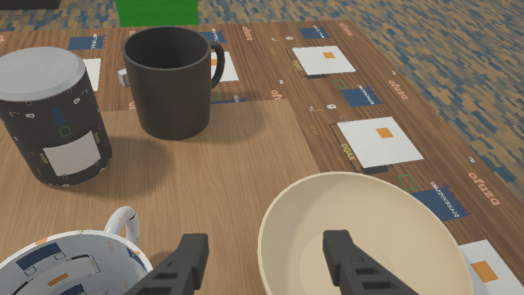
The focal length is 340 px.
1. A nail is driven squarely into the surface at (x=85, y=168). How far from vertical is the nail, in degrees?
90
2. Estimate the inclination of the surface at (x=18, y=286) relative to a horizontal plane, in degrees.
89
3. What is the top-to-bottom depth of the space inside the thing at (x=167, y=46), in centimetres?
9.0
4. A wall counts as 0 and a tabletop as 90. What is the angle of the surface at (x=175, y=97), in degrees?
1
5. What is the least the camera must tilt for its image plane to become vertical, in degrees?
45
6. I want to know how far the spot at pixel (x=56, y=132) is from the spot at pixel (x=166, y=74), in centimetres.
10.4
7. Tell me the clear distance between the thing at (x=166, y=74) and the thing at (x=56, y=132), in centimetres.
3.8
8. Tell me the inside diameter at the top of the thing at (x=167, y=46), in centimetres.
8.1
